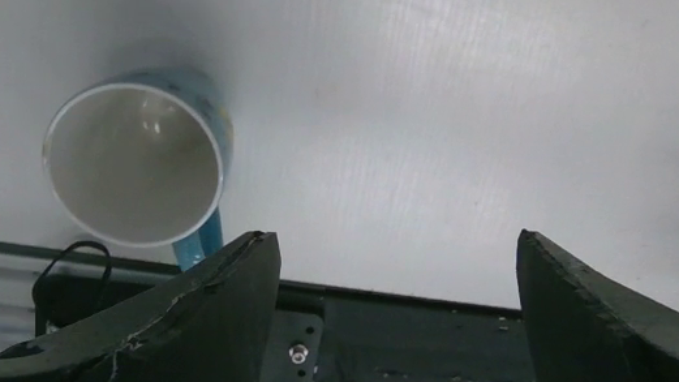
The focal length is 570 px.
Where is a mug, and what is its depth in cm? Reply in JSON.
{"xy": [140, 134], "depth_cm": 35.8}
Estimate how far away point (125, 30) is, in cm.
34.0
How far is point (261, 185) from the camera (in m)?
0.386
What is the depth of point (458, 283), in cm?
43.3
